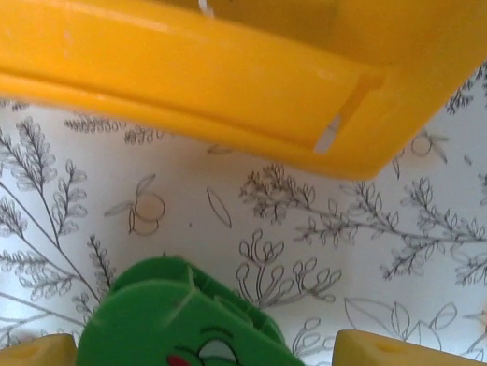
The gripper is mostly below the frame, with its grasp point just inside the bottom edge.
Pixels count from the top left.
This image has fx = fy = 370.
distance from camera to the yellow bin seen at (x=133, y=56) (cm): 7.2
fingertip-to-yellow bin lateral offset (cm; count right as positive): -1.5
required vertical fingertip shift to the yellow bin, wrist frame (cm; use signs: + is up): 6.9
